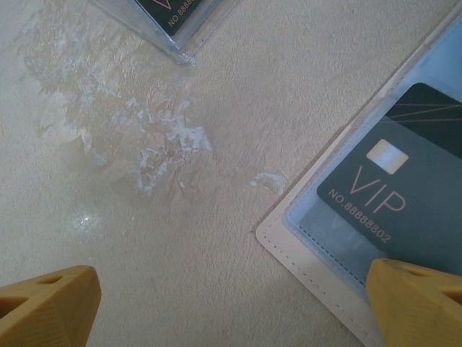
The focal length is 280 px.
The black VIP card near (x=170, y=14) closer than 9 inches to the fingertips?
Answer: Yes.
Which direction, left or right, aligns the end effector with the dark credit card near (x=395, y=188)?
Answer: right
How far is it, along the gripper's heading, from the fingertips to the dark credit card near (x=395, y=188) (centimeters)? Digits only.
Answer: 2
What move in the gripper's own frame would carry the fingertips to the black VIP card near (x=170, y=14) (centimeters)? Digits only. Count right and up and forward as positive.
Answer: [-3, 8, 8]
